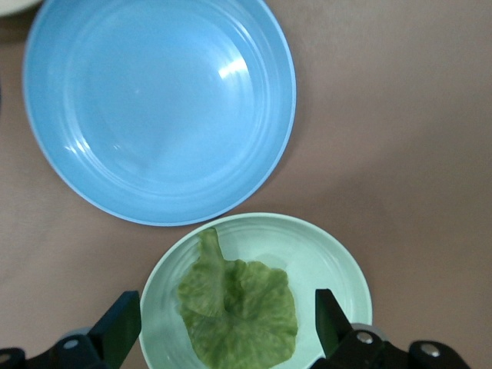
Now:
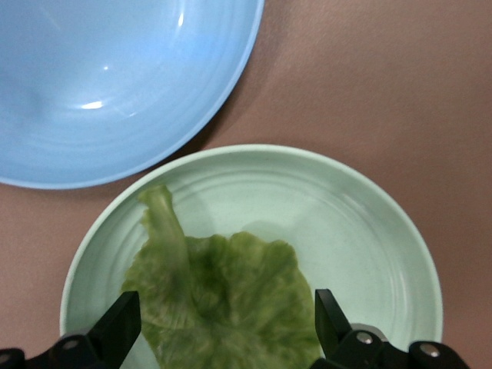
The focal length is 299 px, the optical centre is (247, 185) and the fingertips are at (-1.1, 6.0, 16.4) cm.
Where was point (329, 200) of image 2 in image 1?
[312, 246]
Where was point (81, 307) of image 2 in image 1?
[150, 297]
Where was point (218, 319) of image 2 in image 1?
[234, 313]
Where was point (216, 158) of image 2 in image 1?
[248, 218]
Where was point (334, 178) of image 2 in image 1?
[316, 235]
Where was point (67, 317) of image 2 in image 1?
[144, 302]
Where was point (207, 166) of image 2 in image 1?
[242, 219]
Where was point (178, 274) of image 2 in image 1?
[217, 282]
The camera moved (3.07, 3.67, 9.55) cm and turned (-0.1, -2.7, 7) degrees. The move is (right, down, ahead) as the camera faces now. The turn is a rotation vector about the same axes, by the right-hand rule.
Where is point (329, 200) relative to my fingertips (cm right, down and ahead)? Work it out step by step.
In image 1: (312, 246)
Lens distortion: small
Without the rotation = (312, 246) rotated by (0.1, 2.7, -7) degrees = (334, 237)
Shift in y = 237 - 200 = 37 px
Pixels from centre = 237 - 185 = 52 px
Depth = (focal length * move down - pixels from centre * move ahead) / shift = (299 * 3.67 - 52 * 9.55) / 37 = (1097.33 - 496.6) / 37 = 600.73 / 37 = 16.2 cm
Right of the camera = (x - centre x) * depth / focal length = (329 - 247) * 16.2 / 299 = 4.4 cm
Down from the camera = (y - centre y) * depth / focal length = (200 - 185) * 16.2 / 299 = 0.8 cm
Offset = (right, down, depth) - fingertips = (4.4, 0.8, 16.2) - (-1.1, 6.0, 16.4) = (5.5, -5.2, -0.2) cm
Between the fingers? no
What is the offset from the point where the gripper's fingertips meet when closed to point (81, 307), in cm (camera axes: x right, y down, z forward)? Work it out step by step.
In image 1: (150, 297)
Lens distortion: small
Without the rotation = (150, 297) rotated by (0.1, 2.7, -7) degrees = (179, 305)
Shift in x = 179 - 81 = 98 px
Pixels from centre = 179 - 247 = -68 px
Depth = (focal length * move right - pixels from centre * move ahead) / shift = (299 * 3.07 - (-68) * 9.55) / 98 = (917.93 - (-649.4)) / 98 = 1567.33 / 98 = 16.0 cm
Right of the camera = (x - centre x) * depth / focal length = (81 - 247) * 16.0 / 299 = -8.9 cm
Down from the camera = (y - centre y) * depth / focal length = (307 - 185) * 16.0 / 299 = 6.5 cm
Offset = (right, down, depth) - fingertips = (-8.9, 6.5, 16.0) - (-1.1, 6.0, 16.4) = (-7.8, 0.5, -0.4) cm
Between the fingers? no
